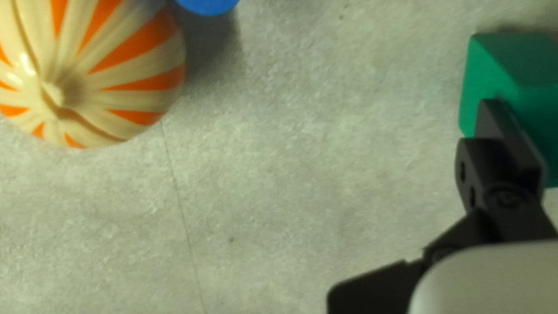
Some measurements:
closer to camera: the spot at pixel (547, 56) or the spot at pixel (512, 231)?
The spot at pixel (512, 231).
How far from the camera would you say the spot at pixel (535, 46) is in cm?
~16.2 centimetres.
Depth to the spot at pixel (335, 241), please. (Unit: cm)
~23.0 centimetres.
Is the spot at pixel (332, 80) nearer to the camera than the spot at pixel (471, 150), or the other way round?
The spot at pixel (471, 150).
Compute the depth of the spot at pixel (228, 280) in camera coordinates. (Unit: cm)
~23.9 centimetres.
